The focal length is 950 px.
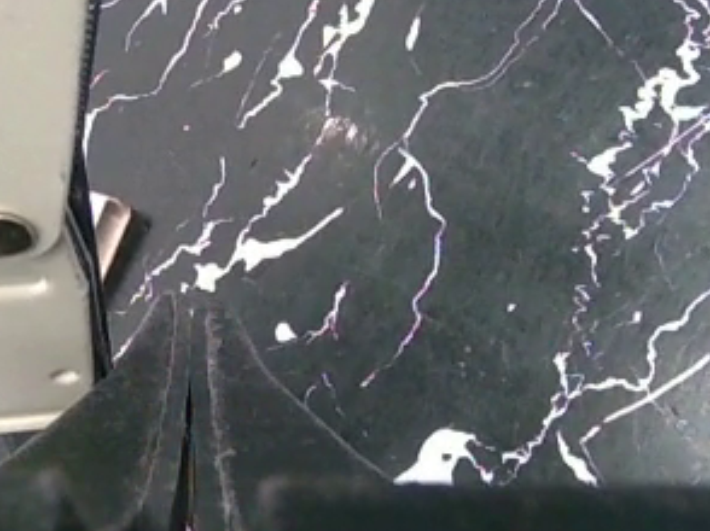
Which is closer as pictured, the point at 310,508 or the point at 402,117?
the point at 310,508

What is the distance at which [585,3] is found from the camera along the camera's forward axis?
0.27 meters

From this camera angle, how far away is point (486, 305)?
0.26 meters

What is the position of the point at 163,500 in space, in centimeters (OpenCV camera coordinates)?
(-1.5, 1.8, 7.3)

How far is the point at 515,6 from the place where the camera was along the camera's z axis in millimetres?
272

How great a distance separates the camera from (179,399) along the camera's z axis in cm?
10.1

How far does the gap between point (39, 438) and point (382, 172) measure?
19.7 centimetres

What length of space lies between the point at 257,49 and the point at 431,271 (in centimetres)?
9.3

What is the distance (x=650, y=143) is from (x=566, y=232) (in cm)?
3.1

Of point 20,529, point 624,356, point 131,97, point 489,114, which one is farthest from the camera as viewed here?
point 131,97

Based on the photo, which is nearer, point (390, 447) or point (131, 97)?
point (390, 447)

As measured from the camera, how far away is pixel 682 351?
241mm

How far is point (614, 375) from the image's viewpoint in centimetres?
24.4

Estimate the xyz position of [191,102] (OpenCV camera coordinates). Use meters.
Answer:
(-0.053, -0.053, 0.303)

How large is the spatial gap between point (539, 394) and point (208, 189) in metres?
0.12

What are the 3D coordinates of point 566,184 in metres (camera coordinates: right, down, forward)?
(0.054, -0.022, 0.258)

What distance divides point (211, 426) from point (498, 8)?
0.687 feet

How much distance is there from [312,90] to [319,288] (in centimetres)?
6.2

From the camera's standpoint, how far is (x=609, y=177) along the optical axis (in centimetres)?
25.4

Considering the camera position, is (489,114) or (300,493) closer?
(300,493)

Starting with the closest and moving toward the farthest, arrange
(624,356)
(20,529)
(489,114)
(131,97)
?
(20,529) < (624,356) < (489,114) < (131,97)

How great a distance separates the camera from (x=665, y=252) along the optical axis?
247mm

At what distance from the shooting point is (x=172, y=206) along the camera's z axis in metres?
0.30
